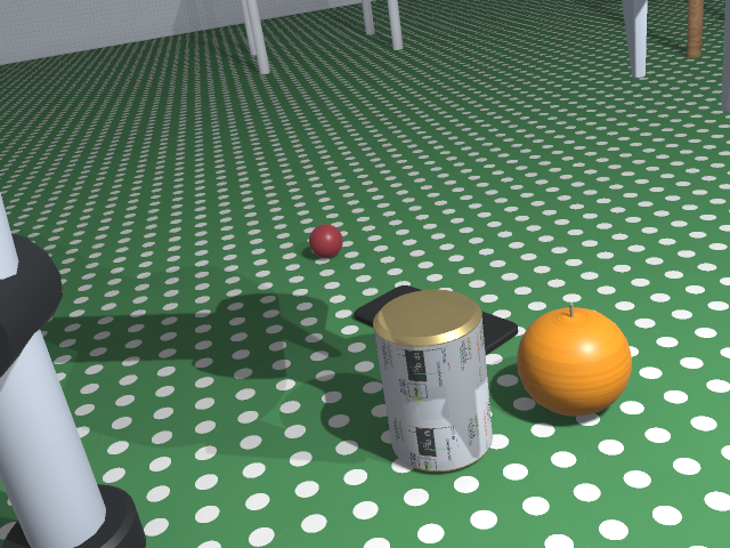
Q: What distance separates point (x=343, y=409) from the camera? Roughly is fine. Use a full sentence.
A: Point (x=343, y=409) is at a depth of 0.62 m.
Q: Tell me the distance from the viewpoint to the can @ (x=435, y=379). Roughly is fine. Use a full sentence.
A: Looking through the camera, the can @ (x=435, y=379) is about 0.50 m away.
Q: Can you tell how far the ball @ (x=325, y=241) is from the camera? Roughly is fine. Use a full sentence.
A: In this image, the depth of the ball @ (x=325, y=241) is roughly 0.88 m.
Q: distance from the can @ (x=435, y=379) to the ball @ (x=325, y=241)? Roughly is fine. Use a full sentence.
A: A straight line from the can @ (x=435, y=379) to the ball @ (x=325, y=241) would be 0.41 m long.
Q: Estimate the camera's range to point (x=228, y=345). Roughly is fine. Use a full sentence.
A: From the viewpoint of this photo, point (x=228, y=345) is 0.75 m away.
Q: Would point (x=45, y=428) be farther from the viewpoint than point (x=148, y=228)? Return a boolean.
A: False
